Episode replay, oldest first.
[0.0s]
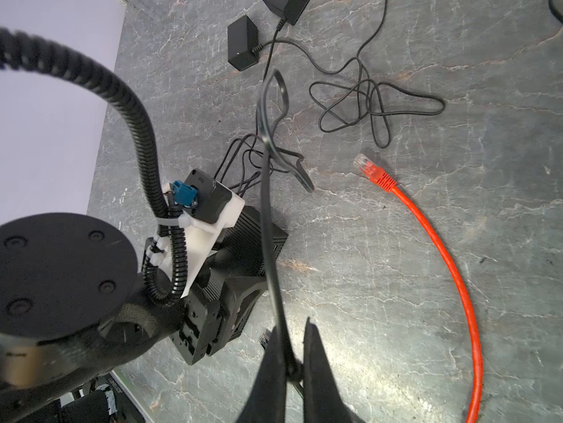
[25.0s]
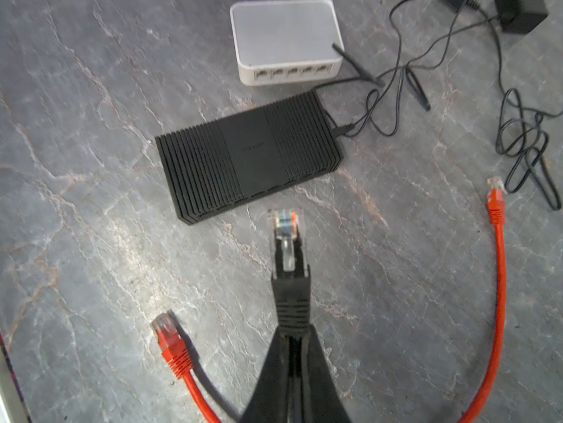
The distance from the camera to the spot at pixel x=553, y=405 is 19.8 cm.
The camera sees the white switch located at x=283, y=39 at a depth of 22.0 cm.
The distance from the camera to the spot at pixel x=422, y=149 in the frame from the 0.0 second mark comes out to 20.7 cm.
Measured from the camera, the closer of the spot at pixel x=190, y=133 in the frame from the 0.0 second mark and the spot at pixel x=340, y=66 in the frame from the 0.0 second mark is the spot at pixel x=340, y=66 in the frame from the 0.0 second mark.
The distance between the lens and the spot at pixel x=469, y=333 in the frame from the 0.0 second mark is 18.3 cm.
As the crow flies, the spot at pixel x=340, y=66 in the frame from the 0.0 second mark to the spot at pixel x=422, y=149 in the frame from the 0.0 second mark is 12.5 cm.
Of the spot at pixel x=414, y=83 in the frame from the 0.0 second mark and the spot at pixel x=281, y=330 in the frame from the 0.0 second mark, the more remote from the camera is the spot at pixel x=414, y=83 in the frame from the 0.0 second mark.
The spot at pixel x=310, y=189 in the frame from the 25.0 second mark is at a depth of 21.9 cm.
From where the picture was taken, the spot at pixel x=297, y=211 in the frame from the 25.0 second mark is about 21.5 cm away.
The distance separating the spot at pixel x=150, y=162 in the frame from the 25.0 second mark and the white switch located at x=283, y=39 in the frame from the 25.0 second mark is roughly 16.2 cm.
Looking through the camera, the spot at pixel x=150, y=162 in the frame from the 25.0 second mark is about 21.4 cm away.
